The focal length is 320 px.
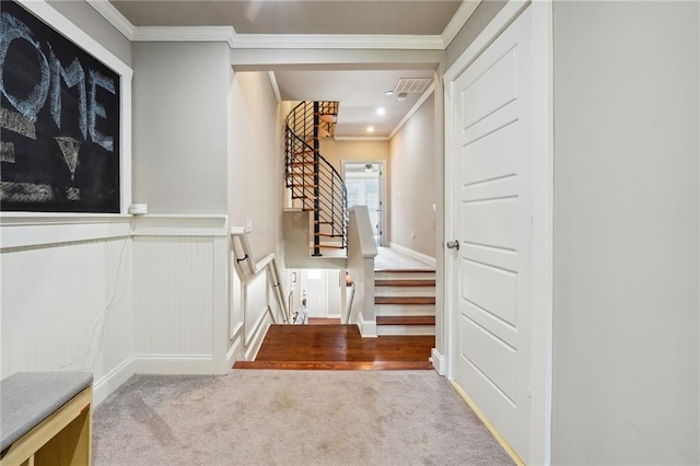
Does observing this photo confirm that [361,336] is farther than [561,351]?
Yes

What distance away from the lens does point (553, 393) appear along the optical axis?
1.31m

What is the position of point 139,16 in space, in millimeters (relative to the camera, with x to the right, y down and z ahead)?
(-1367, -1402, 2102)

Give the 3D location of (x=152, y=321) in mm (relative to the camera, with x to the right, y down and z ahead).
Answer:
(-1414, 631, 2318)

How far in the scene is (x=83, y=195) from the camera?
6.03 feet

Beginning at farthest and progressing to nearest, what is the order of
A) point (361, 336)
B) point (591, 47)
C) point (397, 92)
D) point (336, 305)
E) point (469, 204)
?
1. point (336, 305)
2. point (397, 92)
3. point (361, 336)
4. point (469, 204)
5. point (591, 47)

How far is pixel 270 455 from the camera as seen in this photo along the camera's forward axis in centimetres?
153

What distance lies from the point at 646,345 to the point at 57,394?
1913 millimetres

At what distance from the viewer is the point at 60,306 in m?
1.68

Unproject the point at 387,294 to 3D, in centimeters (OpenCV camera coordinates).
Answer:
(46, 76, 397)

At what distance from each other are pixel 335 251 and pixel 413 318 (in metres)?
2.81

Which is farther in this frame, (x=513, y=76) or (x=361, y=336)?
(x=361, y=336)

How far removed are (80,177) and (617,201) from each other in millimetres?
2488

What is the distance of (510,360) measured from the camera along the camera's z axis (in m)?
1.59

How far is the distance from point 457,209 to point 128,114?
7.67 feet

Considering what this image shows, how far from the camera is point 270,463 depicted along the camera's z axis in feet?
4.88

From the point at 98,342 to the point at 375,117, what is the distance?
5.44 meters

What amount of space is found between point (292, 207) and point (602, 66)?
5.47m

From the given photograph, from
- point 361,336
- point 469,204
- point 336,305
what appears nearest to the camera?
point 469,204

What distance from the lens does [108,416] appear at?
1.82 m

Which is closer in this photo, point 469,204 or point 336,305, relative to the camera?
point 469,204

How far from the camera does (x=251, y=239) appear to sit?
10.5ft

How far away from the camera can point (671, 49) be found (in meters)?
0.88
